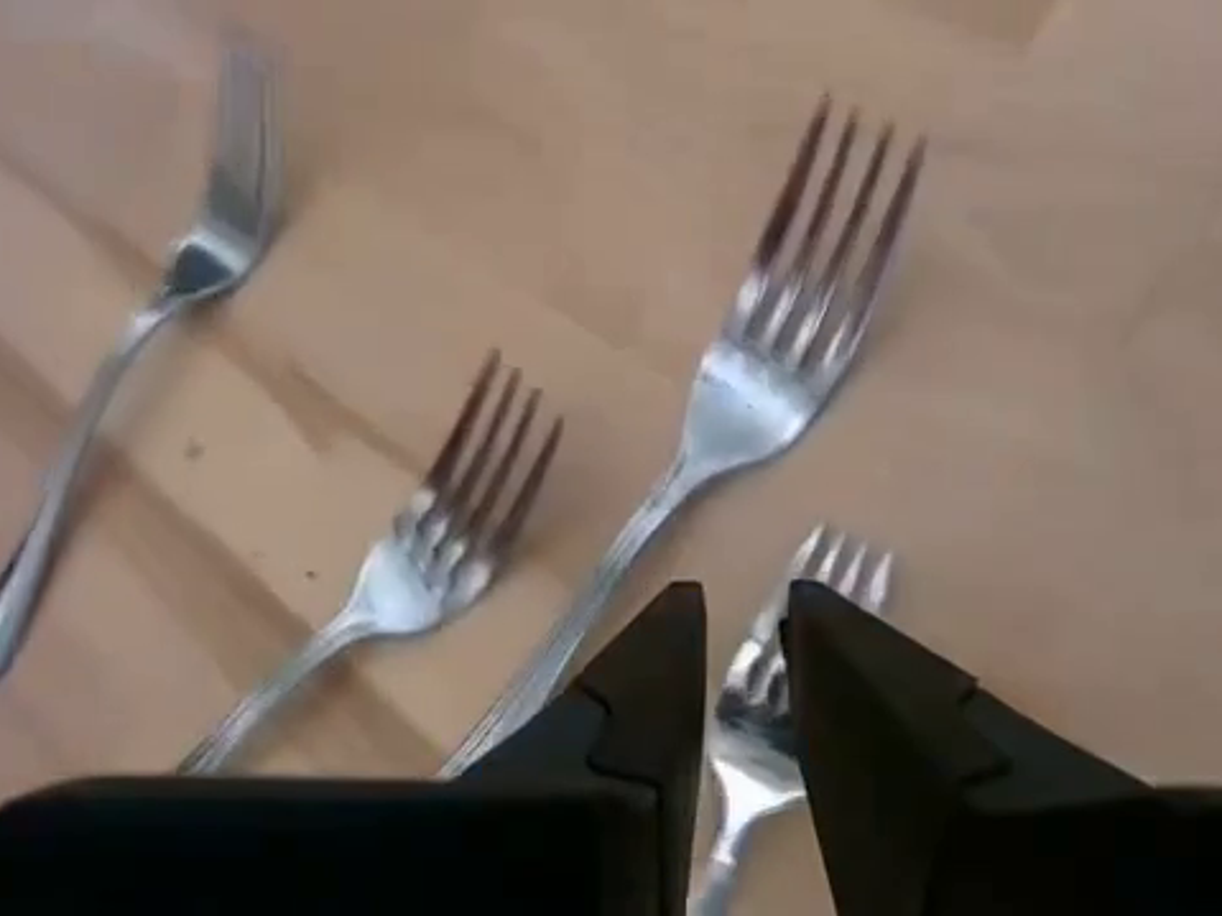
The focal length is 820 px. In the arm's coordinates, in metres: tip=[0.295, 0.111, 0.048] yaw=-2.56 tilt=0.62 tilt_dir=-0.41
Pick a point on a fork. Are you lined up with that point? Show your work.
Fork: at (748, 685)
Where the gripper would land if lowered straight down: (828, 596)
Error right in the image ≈ -0.016 m
Error up in the image ≈ -0.017 m
Image right, in the arm's axes = (cos(yaw), sin(yaw)) = (cos(-2.56), sin(-2.56)) = (-0.836, -0.549)
Image up, in the arm's axes = (-sin(yaw), cos(yaw)) = (0.549, -0.836)
Move = error right × image right + error up × image up = -0.016 × (-0.836, -0.549) + (-0.017) × (0.549, -0.836) = (0.004, 0.023) m
New position = tip + move = (0.295, 0.111) + (0.004, 0.023) = (0.299, 0.134) m
Length of the move = √(0.004² + 0.023²) = 0.023 m
Lined up (within 0.02 m)? 0.023 ≥ 0.02, so no
